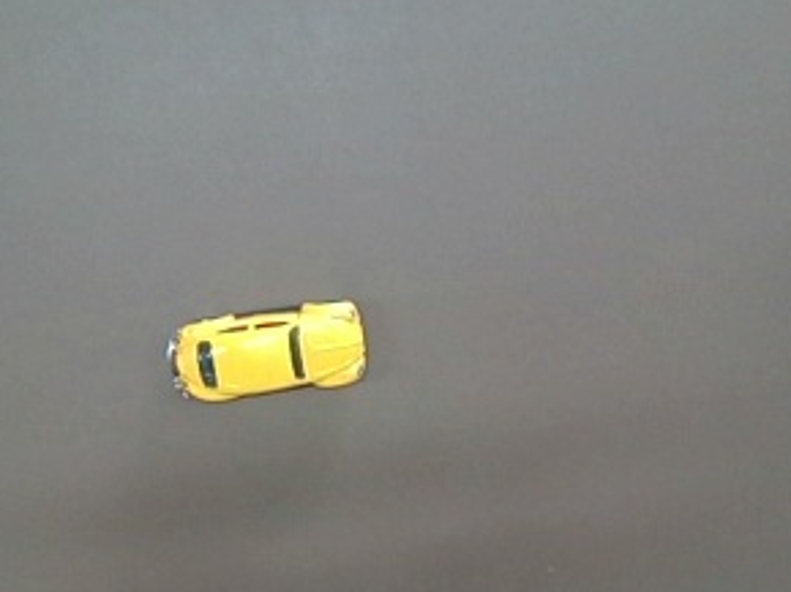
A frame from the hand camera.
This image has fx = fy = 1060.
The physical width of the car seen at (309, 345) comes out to 4 centimetres.
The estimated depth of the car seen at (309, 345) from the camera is 58 centimetres.
